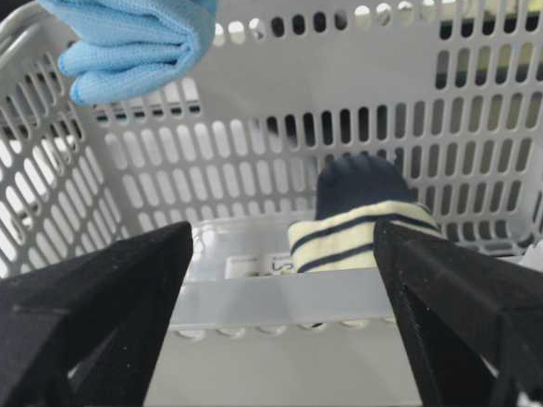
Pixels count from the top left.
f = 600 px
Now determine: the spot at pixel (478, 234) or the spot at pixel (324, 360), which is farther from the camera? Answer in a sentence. I think the spot at pixel (478, 234).
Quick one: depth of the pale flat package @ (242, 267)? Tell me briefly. About 0.448 metres.
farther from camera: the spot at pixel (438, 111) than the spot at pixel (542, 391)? Yes.
